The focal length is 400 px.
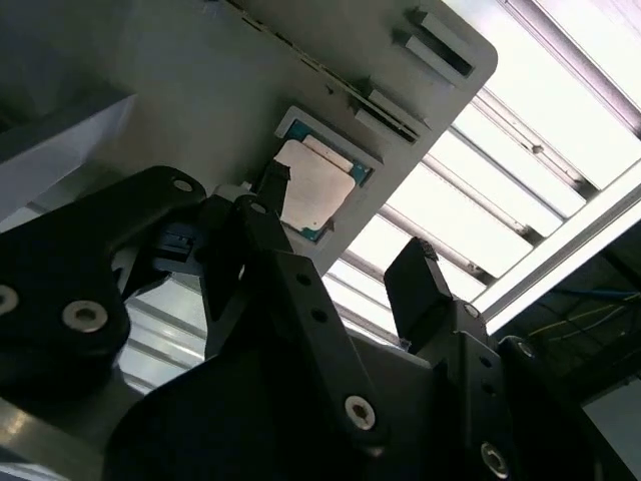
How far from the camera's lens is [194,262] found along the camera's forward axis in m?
0.108

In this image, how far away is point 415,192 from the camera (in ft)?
0.763

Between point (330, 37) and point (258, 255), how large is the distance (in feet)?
0.439

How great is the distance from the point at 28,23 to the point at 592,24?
0.872 feet

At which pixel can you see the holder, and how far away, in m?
[200, 80], 0.195 m

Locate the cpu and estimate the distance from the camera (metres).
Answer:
(312, 187), 0.209 metres

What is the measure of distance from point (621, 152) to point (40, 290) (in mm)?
272

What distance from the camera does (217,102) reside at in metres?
0.200

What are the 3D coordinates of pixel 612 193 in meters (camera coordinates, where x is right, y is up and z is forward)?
(0.173, 0.026, 0.231)

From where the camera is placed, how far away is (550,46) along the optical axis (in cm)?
19.3

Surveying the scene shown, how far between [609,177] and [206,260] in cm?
23.6

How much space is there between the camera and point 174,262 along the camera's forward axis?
0.105m

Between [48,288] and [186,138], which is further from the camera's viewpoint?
[186,138]

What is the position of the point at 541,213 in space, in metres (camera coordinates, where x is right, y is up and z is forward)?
(0.136, 0.014, 0.241)

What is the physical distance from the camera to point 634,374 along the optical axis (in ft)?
3.385

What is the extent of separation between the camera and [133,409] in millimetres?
60

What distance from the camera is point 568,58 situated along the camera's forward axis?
0.642 ft

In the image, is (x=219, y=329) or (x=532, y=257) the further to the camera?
(x=532, y=257)
